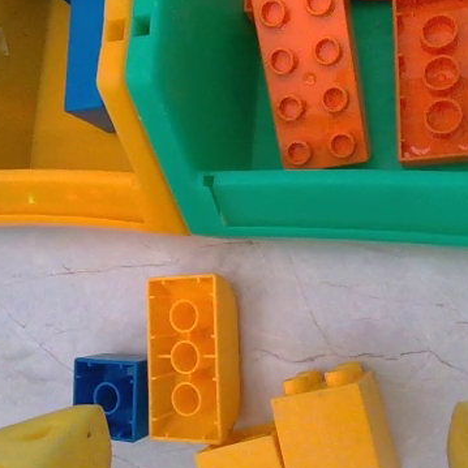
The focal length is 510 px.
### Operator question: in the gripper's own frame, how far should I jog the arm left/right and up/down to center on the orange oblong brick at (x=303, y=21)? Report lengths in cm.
It's 1.0 centimetres right and 6.2 centimetres up.

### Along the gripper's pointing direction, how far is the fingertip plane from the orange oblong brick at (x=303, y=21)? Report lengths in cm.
Roughly 12.2 centimetres.

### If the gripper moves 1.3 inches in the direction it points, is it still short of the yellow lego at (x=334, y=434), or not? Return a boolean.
True

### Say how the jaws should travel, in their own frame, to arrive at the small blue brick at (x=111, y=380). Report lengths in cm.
Move 6.8 centimetres left, 7.5 centimetres down and 9.7 centimetres forward.

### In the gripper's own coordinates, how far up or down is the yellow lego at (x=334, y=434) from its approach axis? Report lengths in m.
For the arm to point straight at the yellow lego at (x=334, y=434), its up/down shift in the gripper's frame is 0.059 metres down.

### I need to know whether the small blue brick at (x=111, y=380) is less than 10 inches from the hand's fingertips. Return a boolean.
True

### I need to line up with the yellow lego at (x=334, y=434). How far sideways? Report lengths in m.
Looks like 0.020 metres right.

